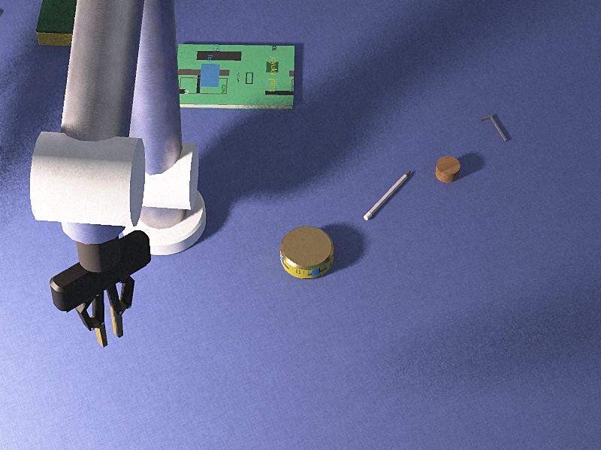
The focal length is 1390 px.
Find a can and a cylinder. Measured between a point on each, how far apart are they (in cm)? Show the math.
Can: at (306, 252), depth ≈ 219.2 cm
Cylinder: at (448, 169), depth ≈ 230.8 cm
Offset in the image plane ≈ 27.2 cm
Depth offset = 230.8 − 219.2 = 11.6 cm
Total distance = √(offset in the image plane² + depth offset²) = √(27.2² + 11.6²) = 29.6 cm
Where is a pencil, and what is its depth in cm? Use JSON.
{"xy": [386, 196], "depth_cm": 229.3}
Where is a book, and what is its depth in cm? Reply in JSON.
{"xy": [236, 76], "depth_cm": 244.4}
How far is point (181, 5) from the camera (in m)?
2.562
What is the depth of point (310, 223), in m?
2.269
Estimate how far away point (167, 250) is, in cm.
221.6
